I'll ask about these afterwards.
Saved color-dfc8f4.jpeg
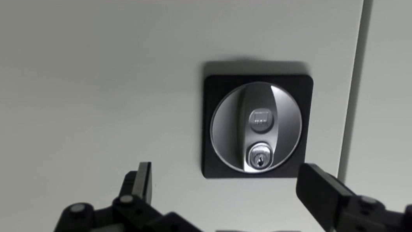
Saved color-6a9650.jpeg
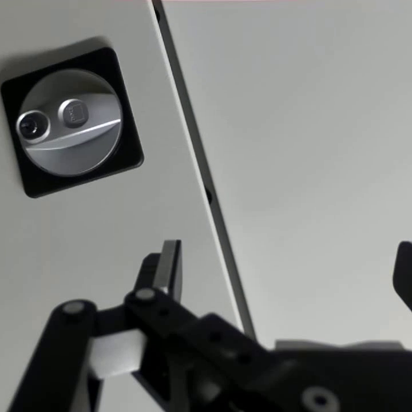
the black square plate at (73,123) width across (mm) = 89
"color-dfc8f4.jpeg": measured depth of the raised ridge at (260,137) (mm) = 208
